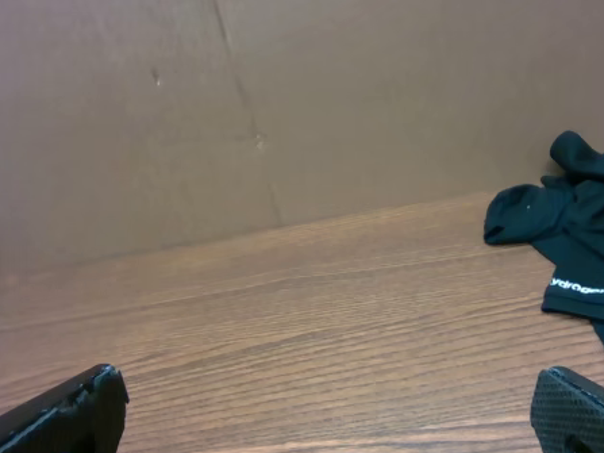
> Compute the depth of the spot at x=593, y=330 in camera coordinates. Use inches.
~12.9 inches.
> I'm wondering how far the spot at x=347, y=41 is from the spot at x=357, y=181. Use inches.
~7.2 inches.
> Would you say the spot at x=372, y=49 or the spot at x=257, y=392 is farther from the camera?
The spot at x=372, y=49.
